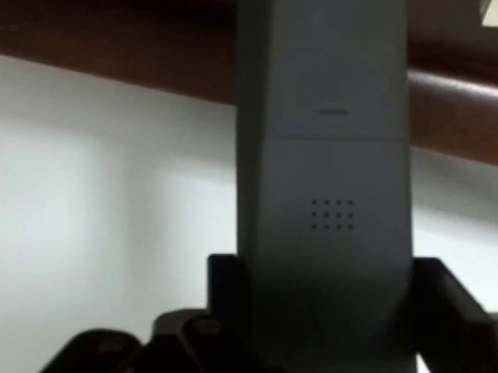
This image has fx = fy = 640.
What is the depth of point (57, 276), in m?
0.40
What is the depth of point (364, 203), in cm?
15.8
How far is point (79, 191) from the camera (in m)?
0.42
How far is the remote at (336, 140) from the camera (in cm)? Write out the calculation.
Real size ≈ 4.3 cm
Endpoints: (236, 142), (408, 139)
Size in the image = √((408 − 236)² + (142 − 139)²) = 172 px
Distance = focal length × real size ÷ size in the image = 640 × 4.3 ÷ 172 = 16.0 cm
